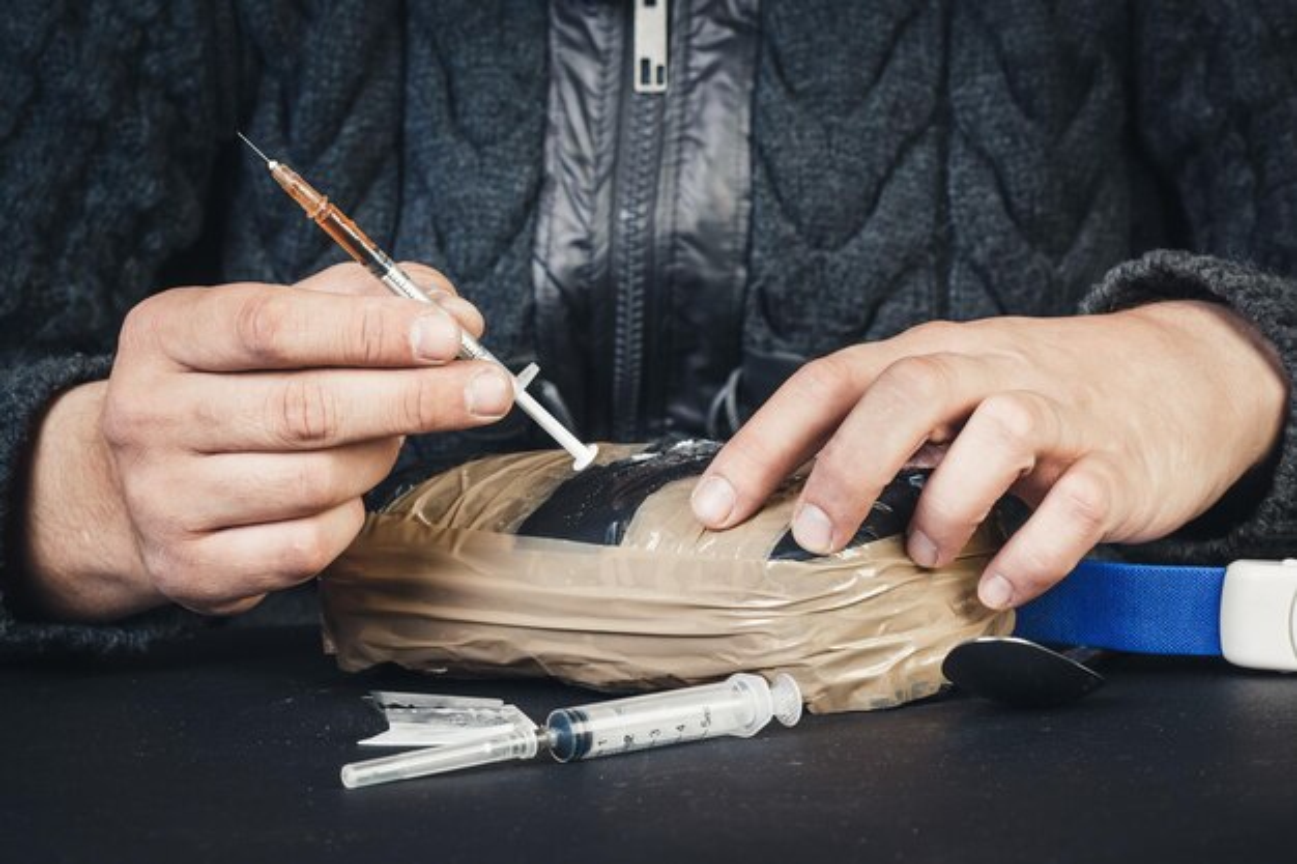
| viewer distance to the syringe on table seen at (x=608, y=728) | 60.8 cm |
| longest extent of the syringe on table seen at (x=608, y=728) | 12.0 cm |
| camera-to-black spoon distance | 63.7 cm |
